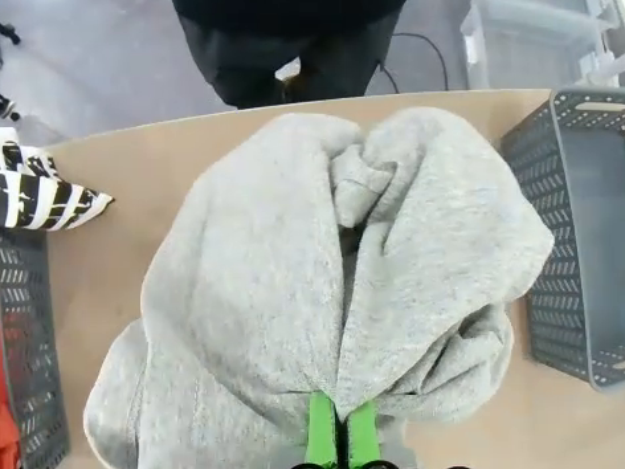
Distance between the empty grey basket at <620, 235> and the point at <246, 5> please
1. 10.3 in
2. 21.8 in
Answer: 2
How far into the scene is the empty grey basket at <620, 235>, counting from the camera?
1. 20.9 in
2. 10.3 in
3. 42.1 in
Answer: 1
Camera distance of the point at <160, 224>?
1. 12.3 in
2. 19.0 in
3. 29.4 in
4. 8.0 in
Answer: 2
What's the 3D distance the point at <160, 224> to the point at <448, 448>?
1. 15.7 in
2. 4.1 in
3. 8.0 in
4. 31.0 in
Answer: 1
What distance is the point at <397, 350> from the camera at?
1. 8.4 in
2. 5.2 in
Answer: 2
How much distance separates the camera from the point at <581, 0>?
1. 133.3 in
2. 13.4 in
3. 28.8 in
4. 61.9 in
Answer: 4
Kindly provide the distance between the point at <359, 298> and the point at <397, 350>.
1. 0.8 in
2. 0.4 in
3. 0.1 in
4. 0.2 in
Answer: 1
depth from camera for the point at <246, 5>
1. 21.3 in
2. 9.8 in
3. 4.5 in
4. 46.3 in
Answer: 1
